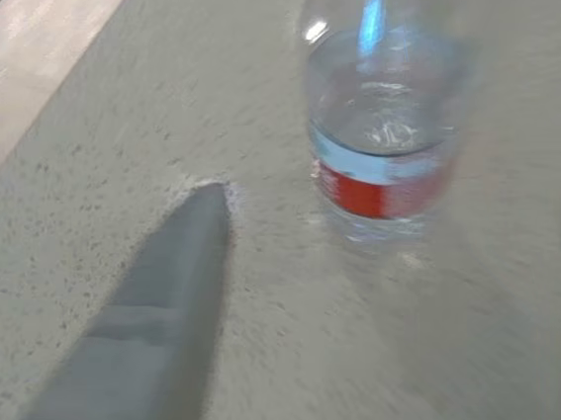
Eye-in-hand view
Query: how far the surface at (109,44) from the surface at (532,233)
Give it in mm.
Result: 288
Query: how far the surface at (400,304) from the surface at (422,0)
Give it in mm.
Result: 182
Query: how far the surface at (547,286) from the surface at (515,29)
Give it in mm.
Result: 174
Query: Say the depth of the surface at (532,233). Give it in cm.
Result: 34.2
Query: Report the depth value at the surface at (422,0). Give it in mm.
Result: 192
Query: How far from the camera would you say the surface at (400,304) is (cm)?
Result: 33.3
